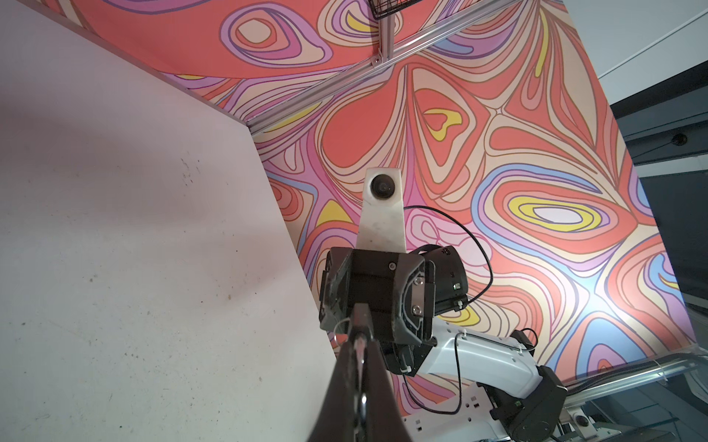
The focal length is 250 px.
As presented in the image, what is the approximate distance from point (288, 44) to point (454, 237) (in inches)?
24.67

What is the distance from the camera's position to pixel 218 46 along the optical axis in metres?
0.481

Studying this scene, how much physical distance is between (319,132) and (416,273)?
66.6 centimetres

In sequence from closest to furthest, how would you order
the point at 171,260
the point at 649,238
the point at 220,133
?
the point at 171,260
the point at 220,133
the point at 649,238

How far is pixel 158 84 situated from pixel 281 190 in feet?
1.309

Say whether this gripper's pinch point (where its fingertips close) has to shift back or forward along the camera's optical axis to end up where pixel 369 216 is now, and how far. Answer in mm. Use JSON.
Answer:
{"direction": "forward", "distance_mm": 139}

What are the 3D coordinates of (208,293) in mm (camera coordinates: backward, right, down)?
(-372, -222, 107)

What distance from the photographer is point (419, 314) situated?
0.195 meters

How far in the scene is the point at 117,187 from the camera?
300 mm

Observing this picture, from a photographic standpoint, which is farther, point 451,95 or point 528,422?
point 451,95

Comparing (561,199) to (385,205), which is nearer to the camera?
(385,205)

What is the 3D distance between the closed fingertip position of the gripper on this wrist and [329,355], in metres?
0.672

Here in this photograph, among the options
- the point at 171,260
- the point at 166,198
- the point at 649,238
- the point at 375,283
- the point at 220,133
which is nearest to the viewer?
the point at 375,283

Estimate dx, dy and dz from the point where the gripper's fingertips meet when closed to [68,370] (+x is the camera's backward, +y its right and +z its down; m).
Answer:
(-0.113, -0.240, 0.069)

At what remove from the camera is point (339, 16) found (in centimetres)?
53.9

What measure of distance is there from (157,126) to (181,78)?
0.576ft

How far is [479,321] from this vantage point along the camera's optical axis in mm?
721

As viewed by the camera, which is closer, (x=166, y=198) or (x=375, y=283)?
(x=375, y=283)

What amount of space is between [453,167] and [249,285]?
59.8 cm

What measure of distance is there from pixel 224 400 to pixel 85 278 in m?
0.216

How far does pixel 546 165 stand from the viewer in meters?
0.681

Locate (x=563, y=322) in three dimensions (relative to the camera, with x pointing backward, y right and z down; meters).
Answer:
(-0.695, 0.583, 0.275)

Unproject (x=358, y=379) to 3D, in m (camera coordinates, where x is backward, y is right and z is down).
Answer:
(-0.078, 0.001, 0.048)

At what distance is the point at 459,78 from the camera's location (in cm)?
70.8

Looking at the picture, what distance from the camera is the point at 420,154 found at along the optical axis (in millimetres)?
726

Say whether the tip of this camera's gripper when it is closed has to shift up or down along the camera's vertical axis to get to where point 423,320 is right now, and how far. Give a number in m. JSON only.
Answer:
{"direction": "down", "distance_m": 0.032}

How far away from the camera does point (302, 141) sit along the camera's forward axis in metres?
0.776
